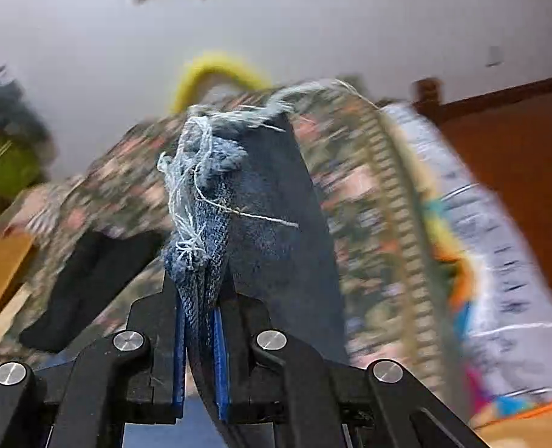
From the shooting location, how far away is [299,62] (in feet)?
4.68

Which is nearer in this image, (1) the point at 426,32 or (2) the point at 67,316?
(2) the point at 67,316

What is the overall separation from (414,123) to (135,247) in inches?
23.58

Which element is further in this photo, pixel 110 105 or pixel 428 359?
pixel 110 105

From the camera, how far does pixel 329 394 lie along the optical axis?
7.1cm

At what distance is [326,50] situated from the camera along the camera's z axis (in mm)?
1395

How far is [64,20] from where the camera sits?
1210 millimetres

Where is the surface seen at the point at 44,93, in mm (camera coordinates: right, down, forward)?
(-1050, -593, 1412)

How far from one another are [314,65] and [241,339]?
151.2 cm

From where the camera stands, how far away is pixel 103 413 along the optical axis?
59 millimetres

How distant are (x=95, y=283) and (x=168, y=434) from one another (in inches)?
14.87

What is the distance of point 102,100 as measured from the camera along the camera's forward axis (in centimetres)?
146.8

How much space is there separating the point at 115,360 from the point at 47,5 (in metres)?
1.68

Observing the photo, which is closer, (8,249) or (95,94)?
(8,249)

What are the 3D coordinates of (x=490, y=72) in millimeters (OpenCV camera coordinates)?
(1061, -650, 1471)

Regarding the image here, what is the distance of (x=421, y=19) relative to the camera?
1.31 metres

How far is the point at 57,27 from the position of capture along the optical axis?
122.2cm

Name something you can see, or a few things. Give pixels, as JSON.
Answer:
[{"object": "frayed leg hems", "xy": [203, 187]}]
